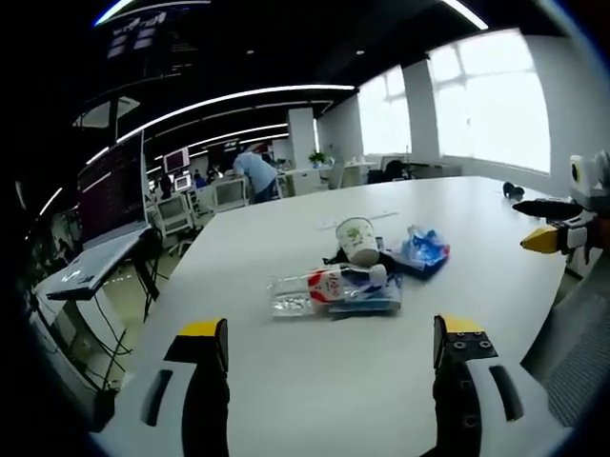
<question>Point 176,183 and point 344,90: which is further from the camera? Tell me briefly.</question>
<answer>I'd go with point 344,90.</answer>
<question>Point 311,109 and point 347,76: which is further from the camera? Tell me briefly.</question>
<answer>I'd go with point 311,109.</answer>
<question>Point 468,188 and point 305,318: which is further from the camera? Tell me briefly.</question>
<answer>I'd go with point 468,188.</answer>
